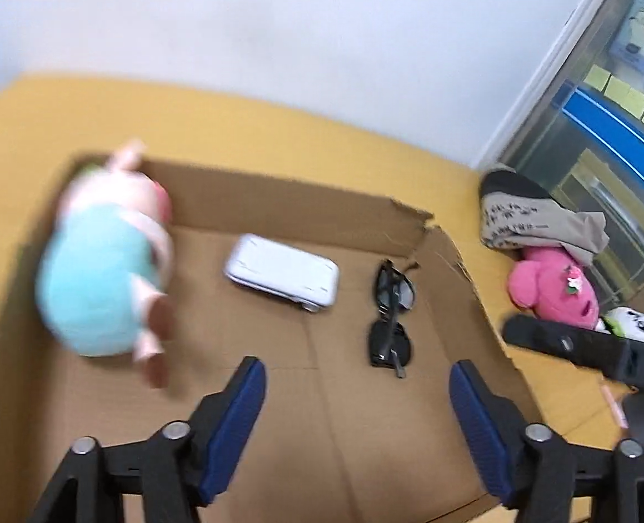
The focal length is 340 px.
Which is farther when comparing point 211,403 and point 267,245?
point 267,245

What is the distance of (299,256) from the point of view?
34.6 centimetres

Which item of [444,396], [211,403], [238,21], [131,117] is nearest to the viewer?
[211,403]

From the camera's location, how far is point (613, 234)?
63.7 cm

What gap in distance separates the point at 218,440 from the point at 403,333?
297 mm

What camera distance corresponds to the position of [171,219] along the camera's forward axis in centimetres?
33.7

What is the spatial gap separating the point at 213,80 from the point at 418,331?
0.650 m

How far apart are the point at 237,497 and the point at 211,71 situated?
73.9 centimetres

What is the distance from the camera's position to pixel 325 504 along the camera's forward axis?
0.206 metres

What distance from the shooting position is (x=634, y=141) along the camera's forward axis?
55.7 cm

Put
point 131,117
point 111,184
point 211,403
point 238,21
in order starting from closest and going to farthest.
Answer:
point 211,403, point 111,184, point 131,117, point 238,21

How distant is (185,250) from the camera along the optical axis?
328mm

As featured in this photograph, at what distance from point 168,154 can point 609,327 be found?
2.777ft

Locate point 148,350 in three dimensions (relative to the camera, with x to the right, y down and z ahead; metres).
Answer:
(-0.115, 0.057, 0.197)

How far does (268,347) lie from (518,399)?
0.791 ft

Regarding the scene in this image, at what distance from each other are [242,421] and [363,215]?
13.19 inches

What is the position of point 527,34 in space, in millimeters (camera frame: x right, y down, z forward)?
(522, -616, 631)

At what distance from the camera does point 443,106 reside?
79.1 cm

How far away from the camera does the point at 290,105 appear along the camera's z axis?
728 millimetres

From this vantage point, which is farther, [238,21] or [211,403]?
[238,21]

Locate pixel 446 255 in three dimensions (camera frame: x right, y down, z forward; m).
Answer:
(0.151, -0.008, 0.397)

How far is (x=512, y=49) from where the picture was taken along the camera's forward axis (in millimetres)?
669

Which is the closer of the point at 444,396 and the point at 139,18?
the point at 444,396
